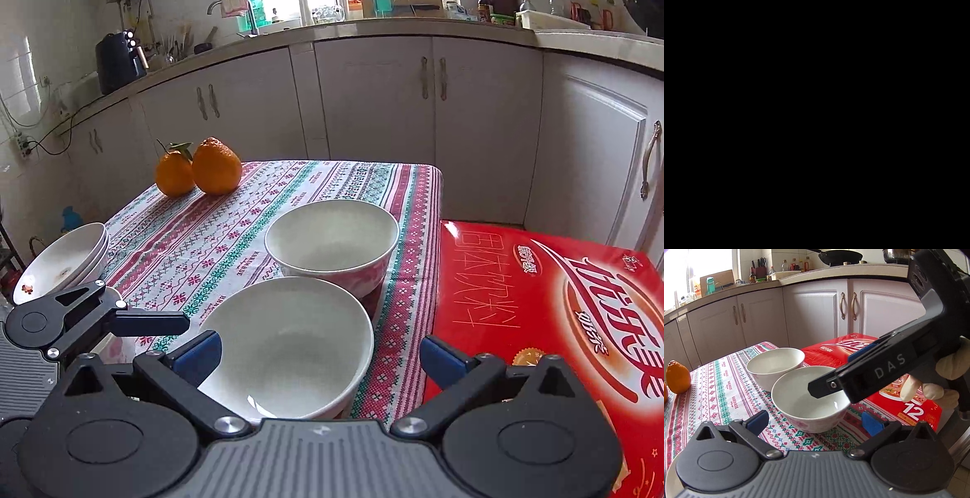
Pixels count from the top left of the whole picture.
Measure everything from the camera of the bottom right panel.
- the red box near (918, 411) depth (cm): 21.0
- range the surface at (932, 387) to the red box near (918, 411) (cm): 14.4
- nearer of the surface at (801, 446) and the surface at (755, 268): surface at (801, 446)
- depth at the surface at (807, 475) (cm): 4.5
